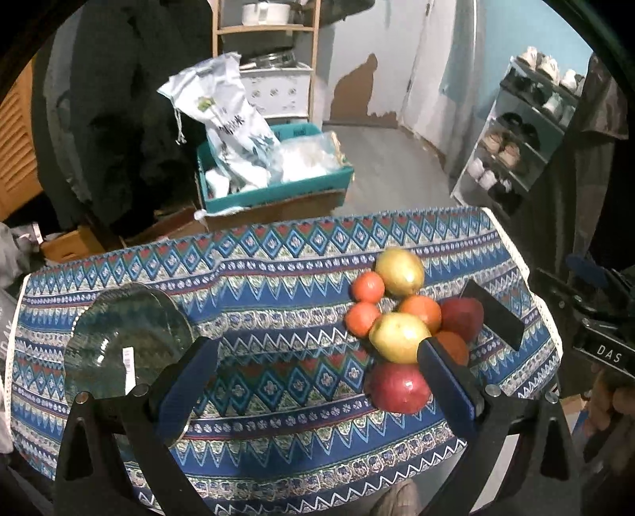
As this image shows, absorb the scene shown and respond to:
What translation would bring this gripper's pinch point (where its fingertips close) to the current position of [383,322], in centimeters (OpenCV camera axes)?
(7.5, 2.5, 12.8)

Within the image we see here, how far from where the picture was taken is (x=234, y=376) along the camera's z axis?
24.4 cm

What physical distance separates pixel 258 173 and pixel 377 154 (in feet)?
3.448

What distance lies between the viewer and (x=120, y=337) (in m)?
0.267

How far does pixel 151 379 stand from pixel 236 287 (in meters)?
0.181

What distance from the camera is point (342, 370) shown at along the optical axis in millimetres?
283

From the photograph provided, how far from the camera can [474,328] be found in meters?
0.276

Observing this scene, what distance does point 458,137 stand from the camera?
3.659 ft

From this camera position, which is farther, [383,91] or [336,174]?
[383,91]

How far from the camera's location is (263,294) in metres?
0.314

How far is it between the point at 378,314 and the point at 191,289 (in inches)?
10.37

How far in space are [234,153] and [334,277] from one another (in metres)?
0.370

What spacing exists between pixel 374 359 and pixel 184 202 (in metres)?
0.739

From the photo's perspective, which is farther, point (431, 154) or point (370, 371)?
point (431, 154)

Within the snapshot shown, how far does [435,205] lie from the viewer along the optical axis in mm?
1105

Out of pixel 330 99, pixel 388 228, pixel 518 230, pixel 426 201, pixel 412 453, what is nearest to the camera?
pixel 412 453

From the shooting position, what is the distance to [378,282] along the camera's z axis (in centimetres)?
31.8

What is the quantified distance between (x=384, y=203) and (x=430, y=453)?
101.1 centimetres

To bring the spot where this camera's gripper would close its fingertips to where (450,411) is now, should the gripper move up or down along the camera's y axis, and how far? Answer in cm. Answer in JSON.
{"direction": "down", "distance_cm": 1.9}

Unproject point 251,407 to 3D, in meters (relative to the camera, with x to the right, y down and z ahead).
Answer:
(-0.070, 0.152, 0.227)

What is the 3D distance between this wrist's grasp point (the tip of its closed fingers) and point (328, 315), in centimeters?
19.7

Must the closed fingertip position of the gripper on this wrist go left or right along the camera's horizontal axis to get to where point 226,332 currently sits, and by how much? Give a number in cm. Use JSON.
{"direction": "left", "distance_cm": 10.6}

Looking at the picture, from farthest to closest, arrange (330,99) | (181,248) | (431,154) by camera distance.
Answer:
(431,154)
(330,99)
(181,248)

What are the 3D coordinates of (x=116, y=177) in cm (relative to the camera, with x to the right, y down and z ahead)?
(-46.1, -20.9, 39.0)

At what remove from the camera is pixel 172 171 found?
0.514m

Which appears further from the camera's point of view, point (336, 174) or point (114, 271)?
point (336, 174)

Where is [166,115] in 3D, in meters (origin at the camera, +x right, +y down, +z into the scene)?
(-0.333, -0.341, 0.389)
